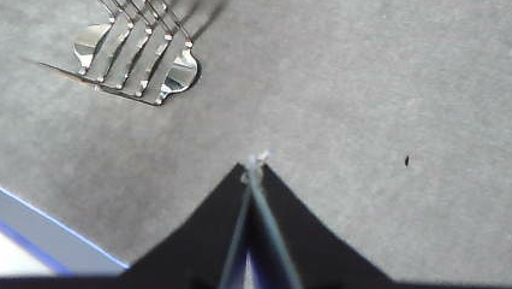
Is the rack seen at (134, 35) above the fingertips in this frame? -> Yes.
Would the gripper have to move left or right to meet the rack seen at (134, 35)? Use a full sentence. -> To grasp the rack seen at (134, 35), the jaws have to slide left.
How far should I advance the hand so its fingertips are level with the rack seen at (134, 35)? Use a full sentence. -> The axial distance from the jaws to the rack seen at (134, 35) is 28.3 centimeters.
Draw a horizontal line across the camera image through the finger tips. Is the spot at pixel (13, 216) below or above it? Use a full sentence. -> In the camera image, the spot at pixel (13, 216) is below the finger tips.
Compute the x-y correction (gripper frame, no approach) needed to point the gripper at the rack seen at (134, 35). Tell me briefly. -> Move 9.7 centimeters to the left and 5.4 centimeters down.
